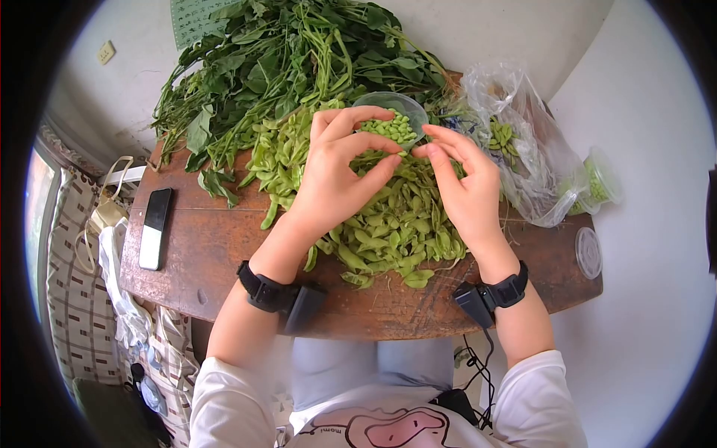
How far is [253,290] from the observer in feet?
0.682

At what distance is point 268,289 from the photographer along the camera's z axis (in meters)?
0.212

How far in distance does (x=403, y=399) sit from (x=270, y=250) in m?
0.331

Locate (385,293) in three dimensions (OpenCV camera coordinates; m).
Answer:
(0.014, 0.094, 0.295)

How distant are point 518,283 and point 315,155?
26.5cm

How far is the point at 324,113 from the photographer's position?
0.213 meters

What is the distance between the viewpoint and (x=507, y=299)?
23.0 centimetres

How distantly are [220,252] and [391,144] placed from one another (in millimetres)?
289

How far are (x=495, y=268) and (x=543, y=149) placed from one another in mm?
354

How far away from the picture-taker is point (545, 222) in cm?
31.4

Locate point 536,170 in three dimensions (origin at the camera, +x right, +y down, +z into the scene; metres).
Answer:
(0.335, -0.109, 0.380)

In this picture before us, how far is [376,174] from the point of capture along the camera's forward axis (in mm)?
223

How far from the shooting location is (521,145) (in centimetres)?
38.0

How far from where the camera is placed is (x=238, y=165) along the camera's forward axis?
1.127 ft

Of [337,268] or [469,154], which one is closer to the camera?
[469,154]

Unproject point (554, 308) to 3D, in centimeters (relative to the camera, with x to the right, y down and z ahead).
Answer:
(32.9, 15.7, 30.1)

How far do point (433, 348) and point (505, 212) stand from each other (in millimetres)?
322

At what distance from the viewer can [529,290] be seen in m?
0.235

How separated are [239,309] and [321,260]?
0.130 m
